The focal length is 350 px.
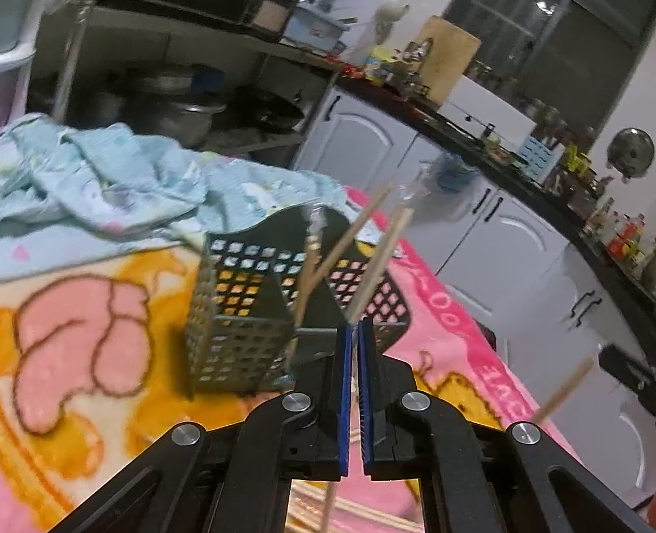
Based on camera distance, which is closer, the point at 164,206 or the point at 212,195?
the point at 164,206

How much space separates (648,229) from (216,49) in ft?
7.479

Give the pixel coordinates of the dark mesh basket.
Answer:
(241, 327)

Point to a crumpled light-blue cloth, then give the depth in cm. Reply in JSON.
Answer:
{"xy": [82, 185], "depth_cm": 34.2}

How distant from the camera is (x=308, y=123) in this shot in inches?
57.61

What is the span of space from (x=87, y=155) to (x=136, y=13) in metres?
0.310

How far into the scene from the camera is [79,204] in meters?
0.324

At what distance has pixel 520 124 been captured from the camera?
62.89 inches

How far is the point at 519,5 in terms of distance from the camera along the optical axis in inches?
56.59

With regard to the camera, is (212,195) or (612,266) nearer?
(212,195)

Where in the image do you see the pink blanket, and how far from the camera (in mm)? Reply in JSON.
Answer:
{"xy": [64, 344], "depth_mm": 235}

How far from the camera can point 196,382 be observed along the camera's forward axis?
261 mm

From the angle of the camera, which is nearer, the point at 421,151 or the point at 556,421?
the point at 556,421

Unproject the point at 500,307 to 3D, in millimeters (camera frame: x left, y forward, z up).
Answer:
(-809, 1507, -198)

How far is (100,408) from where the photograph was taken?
0.711ft

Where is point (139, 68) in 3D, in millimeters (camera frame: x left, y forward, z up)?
(515, 731, 519)

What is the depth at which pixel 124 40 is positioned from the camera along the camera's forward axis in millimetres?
743

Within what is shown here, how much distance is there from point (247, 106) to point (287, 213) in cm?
120.7

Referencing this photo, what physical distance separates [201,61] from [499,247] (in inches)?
56.53

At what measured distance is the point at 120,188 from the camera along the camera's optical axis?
0.362 m
